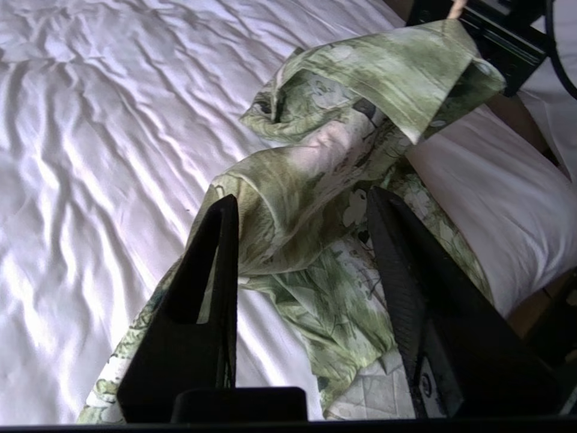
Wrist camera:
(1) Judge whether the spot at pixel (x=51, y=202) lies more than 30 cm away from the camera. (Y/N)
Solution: Y
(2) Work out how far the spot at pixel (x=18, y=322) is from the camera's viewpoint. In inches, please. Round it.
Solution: approx. 16 in
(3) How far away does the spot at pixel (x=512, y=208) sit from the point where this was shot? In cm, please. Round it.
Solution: approx. 61 cm
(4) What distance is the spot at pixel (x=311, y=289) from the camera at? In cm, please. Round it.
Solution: approx. 46 cm
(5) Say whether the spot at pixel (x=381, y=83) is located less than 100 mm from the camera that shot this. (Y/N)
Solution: N
